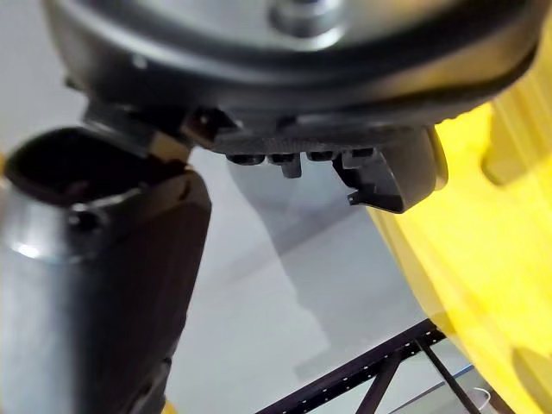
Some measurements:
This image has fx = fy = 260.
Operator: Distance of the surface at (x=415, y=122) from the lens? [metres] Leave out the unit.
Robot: 0.063
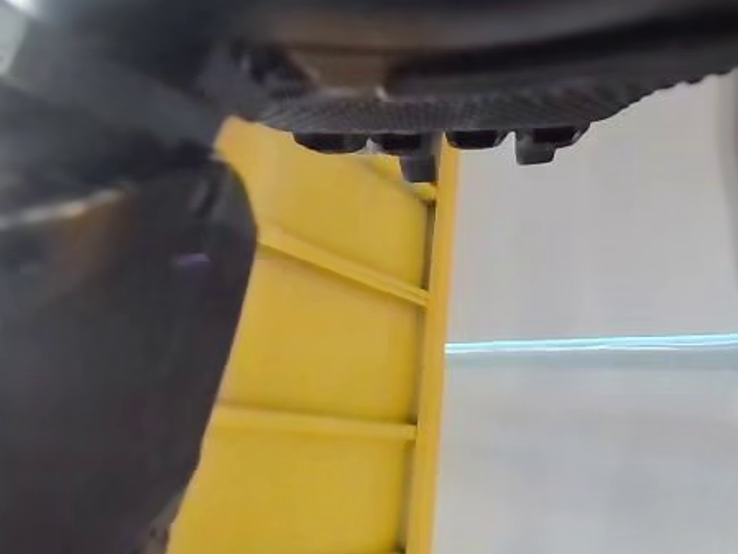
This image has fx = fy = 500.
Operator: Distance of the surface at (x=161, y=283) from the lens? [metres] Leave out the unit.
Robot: 0.063
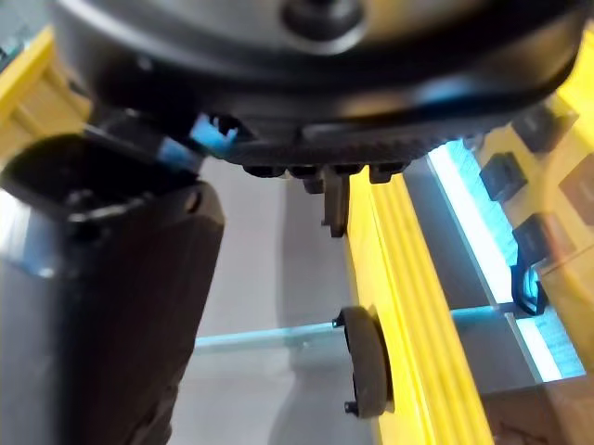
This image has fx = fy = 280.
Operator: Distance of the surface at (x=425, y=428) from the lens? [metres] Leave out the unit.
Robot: 0.213
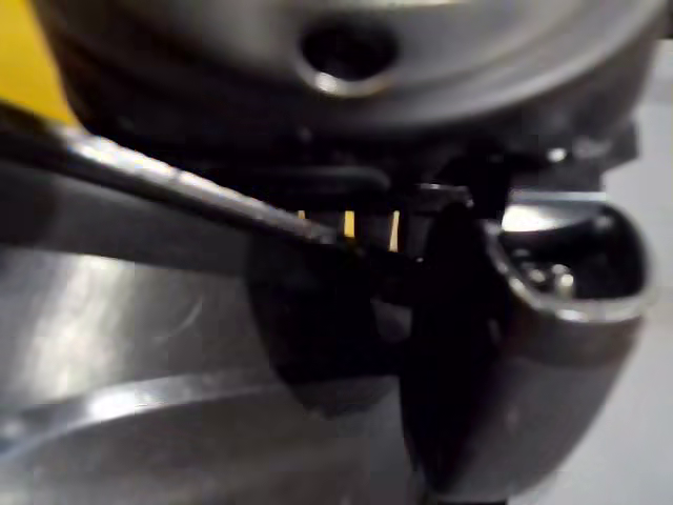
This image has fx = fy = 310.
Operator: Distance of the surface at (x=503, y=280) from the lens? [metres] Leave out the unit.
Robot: 0.046
